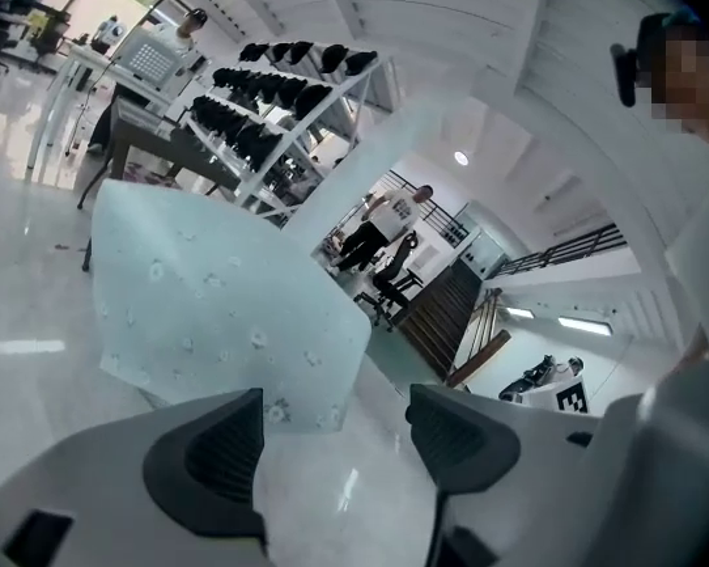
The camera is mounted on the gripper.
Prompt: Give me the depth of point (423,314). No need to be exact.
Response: about 367 centimetres

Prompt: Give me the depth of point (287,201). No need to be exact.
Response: about 275 centimetres

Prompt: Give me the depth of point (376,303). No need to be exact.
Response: about 254 centimetres

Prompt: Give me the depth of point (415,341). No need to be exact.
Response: about 319 centimetres

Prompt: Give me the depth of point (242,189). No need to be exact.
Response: about 105 centimetres

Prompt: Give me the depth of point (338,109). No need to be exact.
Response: about 116 centimetres

